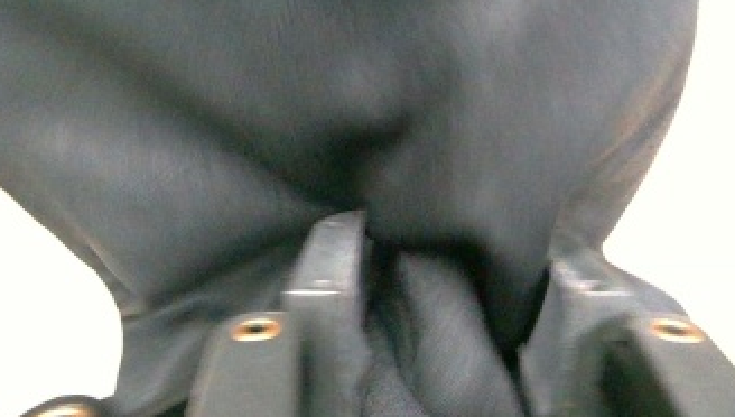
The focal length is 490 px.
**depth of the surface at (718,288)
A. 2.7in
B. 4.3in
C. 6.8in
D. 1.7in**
C. 6.8in

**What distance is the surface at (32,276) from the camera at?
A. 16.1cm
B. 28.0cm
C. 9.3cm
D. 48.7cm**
A. 16.1cm

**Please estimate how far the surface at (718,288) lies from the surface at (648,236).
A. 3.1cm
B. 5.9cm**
A. 3.1cm

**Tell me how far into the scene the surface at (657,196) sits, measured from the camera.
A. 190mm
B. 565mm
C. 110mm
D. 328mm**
A. 190mm

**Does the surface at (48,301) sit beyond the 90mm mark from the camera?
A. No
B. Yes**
B. Yes

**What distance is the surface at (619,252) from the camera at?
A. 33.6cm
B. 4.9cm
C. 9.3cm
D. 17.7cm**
D. 17.7cm

